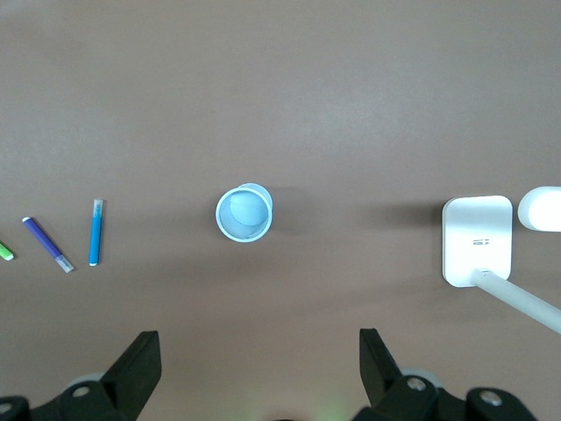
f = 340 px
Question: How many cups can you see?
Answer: There is one cup.

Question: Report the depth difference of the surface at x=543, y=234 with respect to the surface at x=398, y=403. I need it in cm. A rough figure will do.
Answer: 53 cm.

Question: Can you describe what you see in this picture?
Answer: A light blue cup sits on a plain grayish-brown surface, with a few markers to the left, a white lamp-like object to the right, and black gripper fingers at the bottom edge.

